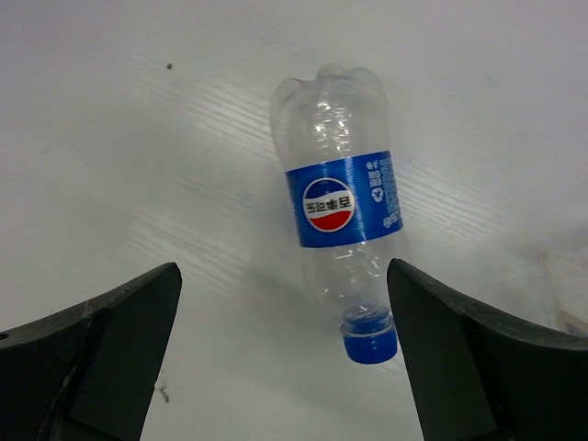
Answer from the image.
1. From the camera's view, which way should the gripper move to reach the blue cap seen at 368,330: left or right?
right
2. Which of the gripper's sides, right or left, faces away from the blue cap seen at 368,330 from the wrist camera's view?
left
